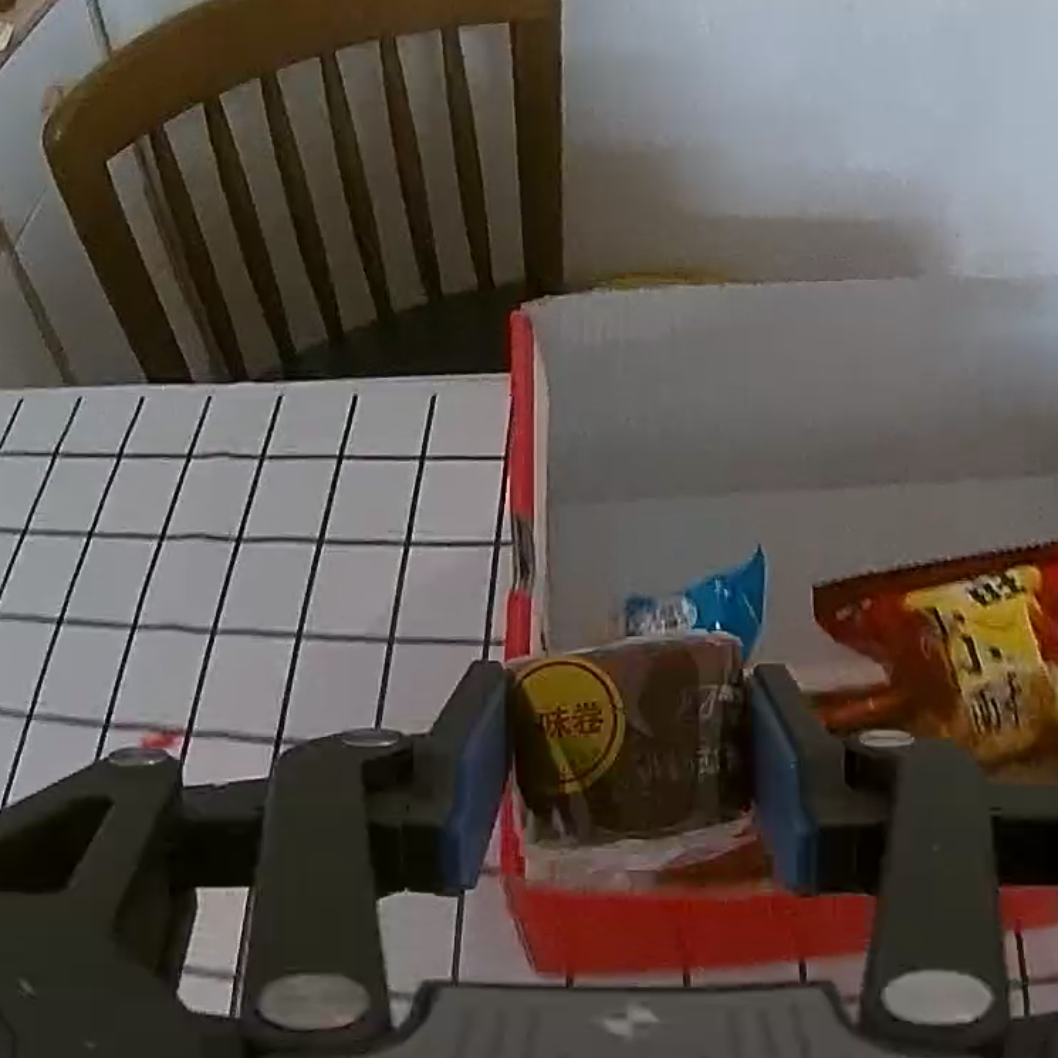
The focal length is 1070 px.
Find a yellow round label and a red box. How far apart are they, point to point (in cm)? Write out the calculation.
Yellow round label: pixel (573, 722), depth: about 13.5 cm
Red box: pixel (707, 923), depth: about 26.1 cm
Offset across the image: about 9.7 cm
Depth offset = 26.1 - 13.5 = 12.6 cm
Distance = sqrt(offset across the image^2 + depth offset^2) = sqrt(9.7^2 + 12.6^2) = 15.9 cm
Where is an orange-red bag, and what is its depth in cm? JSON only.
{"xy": [977, 653], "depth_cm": 33.0}
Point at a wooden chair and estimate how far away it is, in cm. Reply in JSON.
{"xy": [340, 156], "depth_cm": 91.8}
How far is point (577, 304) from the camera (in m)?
0.379
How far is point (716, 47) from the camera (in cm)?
106.8
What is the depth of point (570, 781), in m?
0.134
